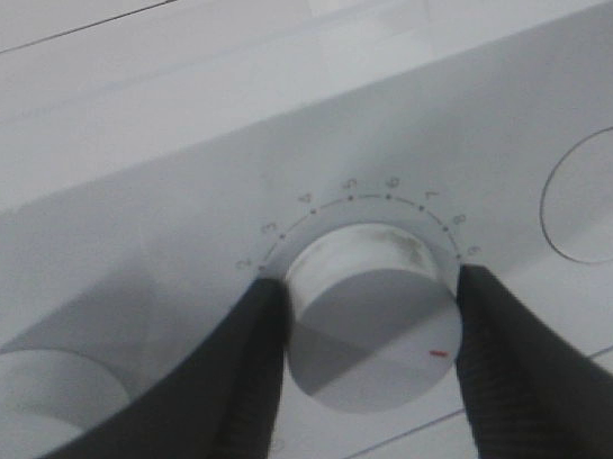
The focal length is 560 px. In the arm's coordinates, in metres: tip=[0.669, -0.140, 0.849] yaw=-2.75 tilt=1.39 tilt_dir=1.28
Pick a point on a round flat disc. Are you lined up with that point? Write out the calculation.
Round flat disc: pixel (610, 195)
Going straight down, the gripper lands at: (357, 315)
Offset right in the picture: about -0.010 m (measured parallel to the ground, though from here the point appears right of the landing spot)
Offset up in the picture: about -0.002 m
Picture right, in the arm's axes = (cos(yaw), sin(yaw)) = (cos(-2.75), sin(-2.75)) = (-0.924, -0.382)
Picture up, in the arm's axes = (-sin(yaw), cos(yaw)) = (0.382, -0.924)
Move = offset right * picture right + offset up * picture up = -0.010 * (-0.924, -0.382) + (-0.002) * (0.382, -0.924) = (0.008, 0.006) m
Target = tip + move = (0.669, -0.140) + (0.008, 0.006) = (0.677, -0.134) m
Length of the move = sqrt(0.008^2 + 0.006^2) = 0.010 m
Lined up (within 0.02 m)? 0.010 < 0.02, so yes
